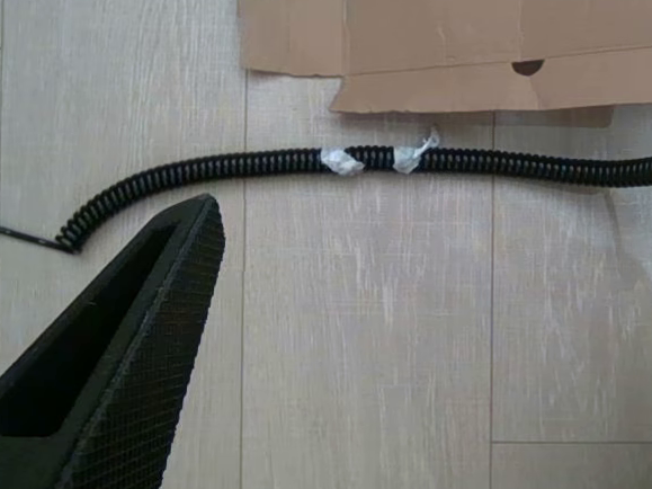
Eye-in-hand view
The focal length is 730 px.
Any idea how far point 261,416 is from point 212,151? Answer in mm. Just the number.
227
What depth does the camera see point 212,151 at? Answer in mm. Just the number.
639
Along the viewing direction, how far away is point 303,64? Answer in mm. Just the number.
625
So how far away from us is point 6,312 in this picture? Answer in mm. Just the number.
664
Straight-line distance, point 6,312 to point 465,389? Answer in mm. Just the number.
395
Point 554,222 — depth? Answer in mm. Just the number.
592
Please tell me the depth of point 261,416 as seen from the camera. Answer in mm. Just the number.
627
